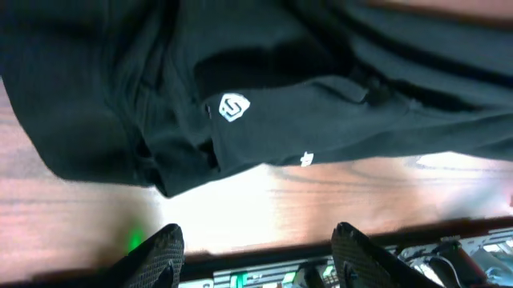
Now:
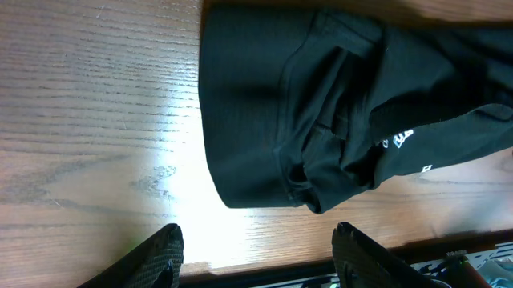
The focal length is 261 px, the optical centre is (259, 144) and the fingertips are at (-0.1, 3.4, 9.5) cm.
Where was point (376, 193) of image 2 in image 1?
[371, 176]
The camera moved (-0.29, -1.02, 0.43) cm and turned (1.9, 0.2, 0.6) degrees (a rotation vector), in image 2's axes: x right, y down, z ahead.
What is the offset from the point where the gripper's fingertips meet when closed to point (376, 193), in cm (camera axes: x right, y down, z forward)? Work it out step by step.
Same point in image 1: (371, 176)
Lens distortion: small
Without the rotation = (371, 176) rotated by (-1.9, -0.2, -0.6) degrees = (371, 184)
Parallax in y = 184 - 193 = -9 px, too small to triangulate
Depth ≈ 32.1 cm
Right of the camera = (x - centre x) · depth / focal length = (376 - 259) · 32.1 / 261 = 14.4 cm
Down from the camera = (y - centre y) · depth / focal length = (193 - 144) · 32.1 / 261 = 6.0 cm
Offset = (right, down, depth) - fingertips = (14.4, 6.0, 32.1) - (-0.1, 3.4, 9.5) = (14.5, 2.6, 22.6) cm
Between the fingers? no
